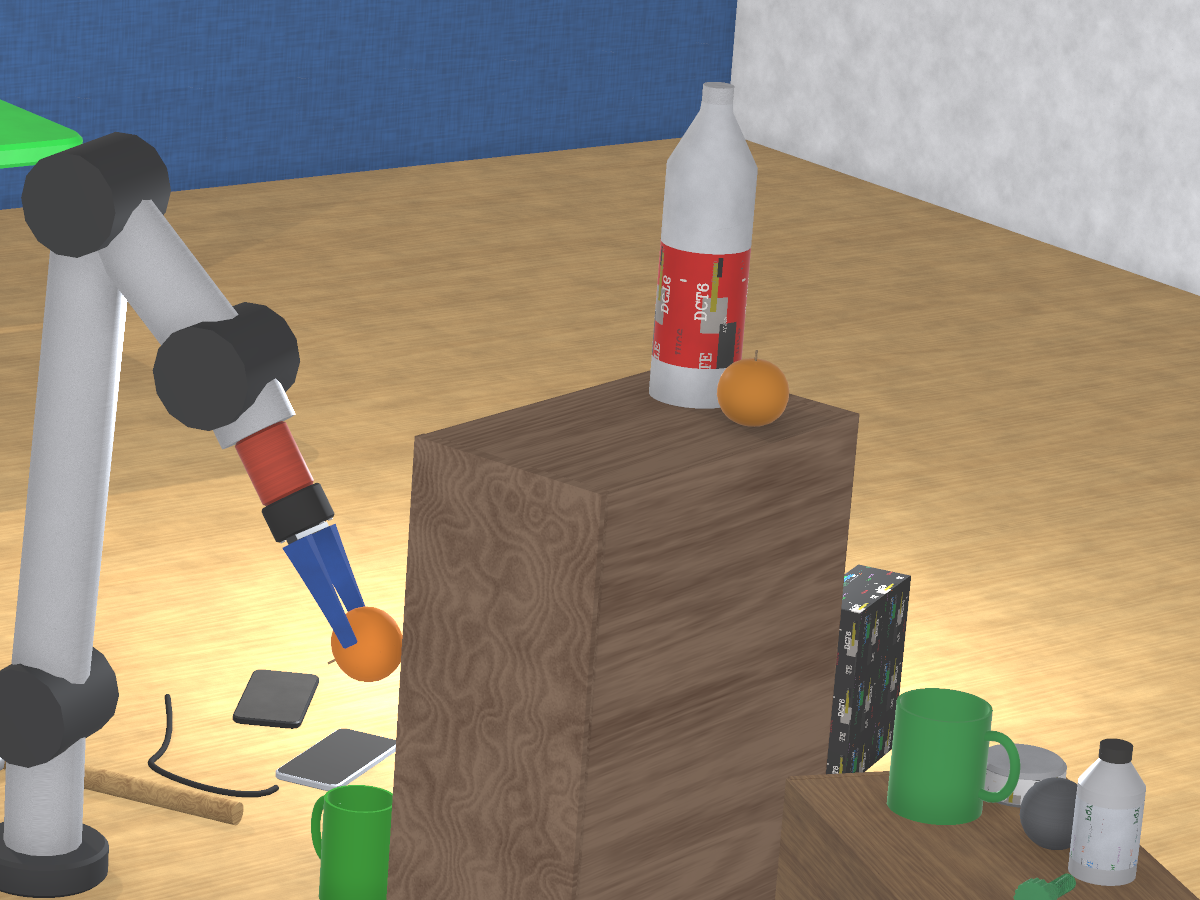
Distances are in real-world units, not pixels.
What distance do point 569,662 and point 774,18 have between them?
3813mm

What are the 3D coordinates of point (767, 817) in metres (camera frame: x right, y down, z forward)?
(0.165, 0.362, 4.092)

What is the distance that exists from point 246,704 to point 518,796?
0.829m

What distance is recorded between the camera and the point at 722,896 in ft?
13.328

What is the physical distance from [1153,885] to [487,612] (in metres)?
0.661

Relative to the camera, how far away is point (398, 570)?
514.6cm

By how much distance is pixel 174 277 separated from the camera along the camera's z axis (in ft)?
12.879

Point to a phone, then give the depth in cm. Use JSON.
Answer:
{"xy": [337, 759], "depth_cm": 450.7}

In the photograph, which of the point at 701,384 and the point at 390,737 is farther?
the point at 390,737

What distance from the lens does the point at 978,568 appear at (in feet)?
17.441

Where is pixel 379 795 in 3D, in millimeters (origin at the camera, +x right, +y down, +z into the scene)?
(-222, 347, 4172)

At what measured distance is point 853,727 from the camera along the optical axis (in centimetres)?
453.9

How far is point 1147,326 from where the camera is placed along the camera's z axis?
6525 mm

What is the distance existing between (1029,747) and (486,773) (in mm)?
523

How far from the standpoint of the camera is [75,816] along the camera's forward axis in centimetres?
414.0

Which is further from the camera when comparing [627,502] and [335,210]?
[335,210]

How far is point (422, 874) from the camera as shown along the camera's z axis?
3.980 metres

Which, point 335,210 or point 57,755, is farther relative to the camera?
point 335,210
